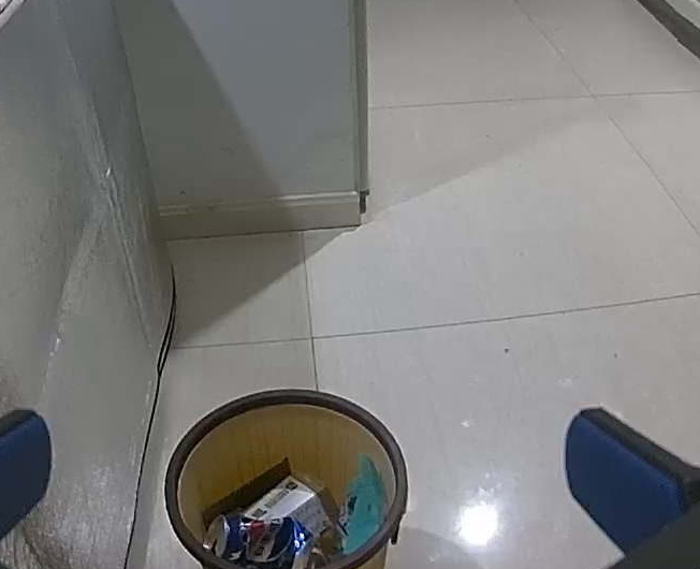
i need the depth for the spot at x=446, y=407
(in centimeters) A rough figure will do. That's 123cm.
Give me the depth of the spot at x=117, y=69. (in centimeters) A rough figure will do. I'd estimate 112cm.
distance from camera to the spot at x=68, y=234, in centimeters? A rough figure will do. I'd say 84cm.
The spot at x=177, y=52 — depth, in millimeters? Roughly 1330mm.
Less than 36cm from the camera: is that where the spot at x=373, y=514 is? no
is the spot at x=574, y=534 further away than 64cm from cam yes
